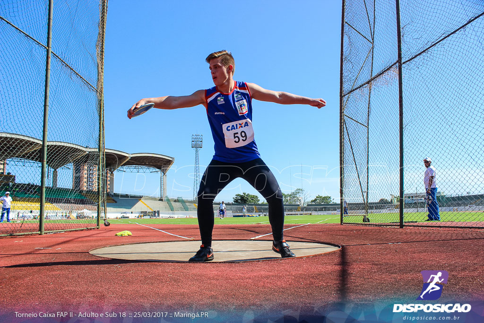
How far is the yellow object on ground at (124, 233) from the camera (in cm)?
658.2
